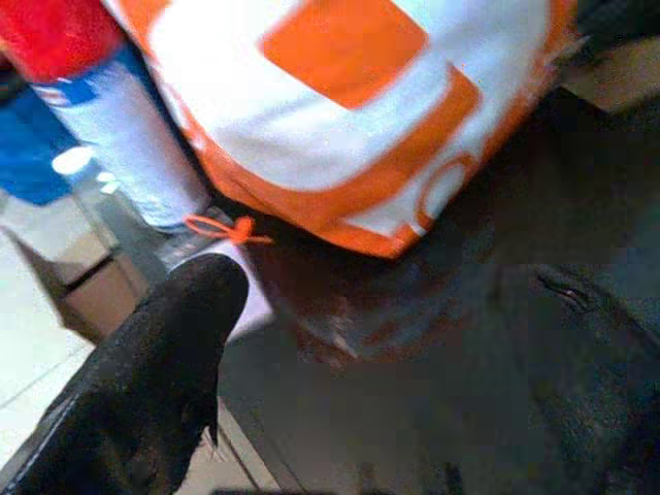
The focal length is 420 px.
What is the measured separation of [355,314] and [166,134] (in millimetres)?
184

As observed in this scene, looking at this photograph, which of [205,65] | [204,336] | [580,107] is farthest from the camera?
[580,107]

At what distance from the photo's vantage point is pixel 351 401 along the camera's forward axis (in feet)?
0.85

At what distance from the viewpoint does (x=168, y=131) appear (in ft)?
0.98

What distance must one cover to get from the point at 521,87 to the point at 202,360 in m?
0.27

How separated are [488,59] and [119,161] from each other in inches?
9.68

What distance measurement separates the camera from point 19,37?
0.21m

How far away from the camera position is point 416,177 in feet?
0.85

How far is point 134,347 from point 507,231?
0.28 m

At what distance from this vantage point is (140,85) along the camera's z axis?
0.26 metres

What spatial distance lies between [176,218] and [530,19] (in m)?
0.28

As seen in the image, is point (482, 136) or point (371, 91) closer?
point (371, 91)

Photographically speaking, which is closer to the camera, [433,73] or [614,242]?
[433,73]

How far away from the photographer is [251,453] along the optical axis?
0.25 m

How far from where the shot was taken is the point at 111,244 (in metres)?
0.36

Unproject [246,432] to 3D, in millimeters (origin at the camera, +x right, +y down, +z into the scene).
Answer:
(-54, 115, 260)

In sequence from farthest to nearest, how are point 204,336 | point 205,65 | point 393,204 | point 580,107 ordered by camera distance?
point 580,107, point 393,204, point 205,65, point 204,336

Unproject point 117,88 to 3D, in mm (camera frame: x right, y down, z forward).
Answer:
(-131, -96, 253)

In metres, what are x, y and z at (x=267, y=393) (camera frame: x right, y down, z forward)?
(-0.042, 0.094, 0.270)

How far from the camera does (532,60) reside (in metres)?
0.26

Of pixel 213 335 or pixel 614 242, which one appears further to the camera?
pixel 614 242

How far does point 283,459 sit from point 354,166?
177mm

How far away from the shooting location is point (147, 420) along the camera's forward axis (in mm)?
61
